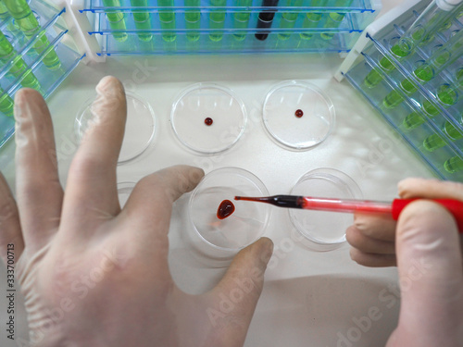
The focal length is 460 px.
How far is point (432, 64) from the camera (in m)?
0.291
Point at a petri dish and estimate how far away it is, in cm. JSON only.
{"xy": [233, 224], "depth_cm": 30.4}
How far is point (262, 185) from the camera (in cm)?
30.9
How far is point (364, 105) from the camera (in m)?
0.339
